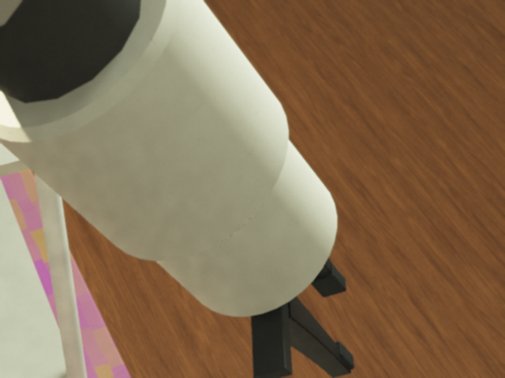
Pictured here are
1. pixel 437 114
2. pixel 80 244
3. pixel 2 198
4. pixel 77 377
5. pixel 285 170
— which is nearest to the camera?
pixel 285 170

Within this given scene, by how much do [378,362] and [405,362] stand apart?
50mm

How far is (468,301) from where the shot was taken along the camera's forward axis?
2216 mm

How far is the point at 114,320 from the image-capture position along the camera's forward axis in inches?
85.33

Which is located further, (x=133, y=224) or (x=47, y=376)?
(x=47, y=376)

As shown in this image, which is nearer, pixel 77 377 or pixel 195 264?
pixel 195 264

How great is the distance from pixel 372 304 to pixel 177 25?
1.93 m

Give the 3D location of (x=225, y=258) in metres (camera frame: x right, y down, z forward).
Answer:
(-0.009, 0.023, 0.375)

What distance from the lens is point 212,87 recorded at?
0.33m

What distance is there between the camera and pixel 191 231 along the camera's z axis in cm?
35.2

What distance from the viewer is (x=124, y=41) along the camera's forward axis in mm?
314

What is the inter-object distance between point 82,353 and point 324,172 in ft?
5.33

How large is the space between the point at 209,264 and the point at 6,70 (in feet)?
0.34

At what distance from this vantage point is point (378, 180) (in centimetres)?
246.6

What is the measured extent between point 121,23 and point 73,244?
2.03m

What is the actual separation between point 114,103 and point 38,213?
774 millimetres

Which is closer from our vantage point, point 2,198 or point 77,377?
point 77,377

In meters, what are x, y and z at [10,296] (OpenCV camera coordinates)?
(-0.210, 0.093, 0.973)

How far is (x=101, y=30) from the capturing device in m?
0.31

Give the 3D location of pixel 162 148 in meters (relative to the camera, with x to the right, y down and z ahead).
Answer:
(-0.026, -0.012, 0.324)

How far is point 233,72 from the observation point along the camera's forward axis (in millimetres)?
340

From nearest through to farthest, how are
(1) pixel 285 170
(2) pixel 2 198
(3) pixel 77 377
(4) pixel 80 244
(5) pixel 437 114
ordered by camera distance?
(1) pixel 285 170 < (3) pixel 77 377 < (2) pixel 2 198 < (4) pixel 80 244 < (5) pixel 437 114

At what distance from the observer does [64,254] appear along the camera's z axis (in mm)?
807
